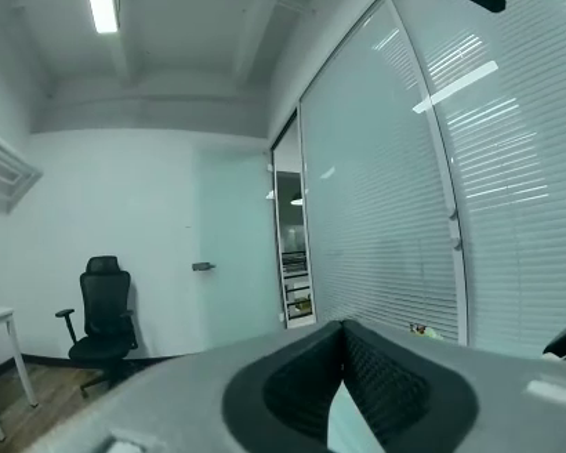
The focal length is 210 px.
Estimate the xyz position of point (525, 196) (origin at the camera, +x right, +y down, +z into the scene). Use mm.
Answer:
(601, -76, 298)

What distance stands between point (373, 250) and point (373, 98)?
2.391 ft

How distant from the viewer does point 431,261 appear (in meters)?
0.589

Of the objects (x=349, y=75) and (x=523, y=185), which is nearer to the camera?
(x=523, y=185)

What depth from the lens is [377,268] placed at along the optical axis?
33.59 inches

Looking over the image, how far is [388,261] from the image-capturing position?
2.592ft

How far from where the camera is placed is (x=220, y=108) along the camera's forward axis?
248.0cm

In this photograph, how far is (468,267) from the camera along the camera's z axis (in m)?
0.463

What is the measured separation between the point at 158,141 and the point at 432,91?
102.52 inches

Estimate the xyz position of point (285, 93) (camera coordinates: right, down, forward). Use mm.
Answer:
(-41, -1406, 2027)

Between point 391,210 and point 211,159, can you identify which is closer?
point 391,210

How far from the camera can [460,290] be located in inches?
18.26

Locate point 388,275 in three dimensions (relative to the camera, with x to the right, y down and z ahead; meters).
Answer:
(0.435, 0.214, 0.789)

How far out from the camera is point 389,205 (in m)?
0.769

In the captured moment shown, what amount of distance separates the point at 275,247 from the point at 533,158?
2326 millimetres

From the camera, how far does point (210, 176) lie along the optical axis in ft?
7.673

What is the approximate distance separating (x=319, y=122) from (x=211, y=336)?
226.0cm

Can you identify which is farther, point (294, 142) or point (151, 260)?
point (294, 142)

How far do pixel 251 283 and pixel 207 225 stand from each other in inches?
30.45

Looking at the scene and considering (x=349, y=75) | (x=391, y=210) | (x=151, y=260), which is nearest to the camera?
(x=391, y=210)

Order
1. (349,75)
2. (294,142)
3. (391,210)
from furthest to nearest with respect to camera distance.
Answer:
1. (294,142)
2. (349,75)
3. (391,210)

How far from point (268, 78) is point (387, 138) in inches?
104.64

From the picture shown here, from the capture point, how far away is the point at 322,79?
129.2 cm
